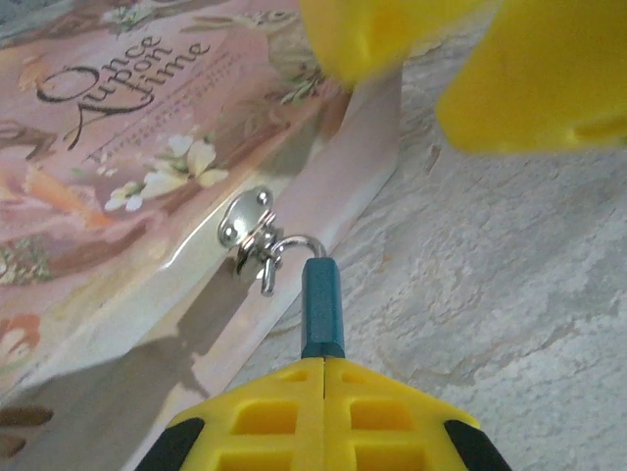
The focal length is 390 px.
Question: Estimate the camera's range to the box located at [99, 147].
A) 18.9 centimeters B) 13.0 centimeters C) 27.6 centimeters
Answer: B

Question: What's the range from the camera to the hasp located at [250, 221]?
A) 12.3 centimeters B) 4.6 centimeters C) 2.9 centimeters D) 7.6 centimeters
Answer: A

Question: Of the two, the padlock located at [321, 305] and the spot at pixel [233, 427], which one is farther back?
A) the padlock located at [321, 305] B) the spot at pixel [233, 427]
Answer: A

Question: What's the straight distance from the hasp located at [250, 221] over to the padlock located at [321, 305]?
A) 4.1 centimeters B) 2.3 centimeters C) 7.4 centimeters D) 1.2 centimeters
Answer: A

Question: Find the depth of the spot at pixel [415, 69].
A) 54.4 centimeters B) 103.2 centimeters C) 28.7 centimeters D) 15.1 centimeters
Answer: C

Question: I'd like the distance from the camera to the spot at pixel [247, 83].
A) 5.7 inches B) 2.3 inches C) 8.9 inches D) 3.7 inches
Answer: A

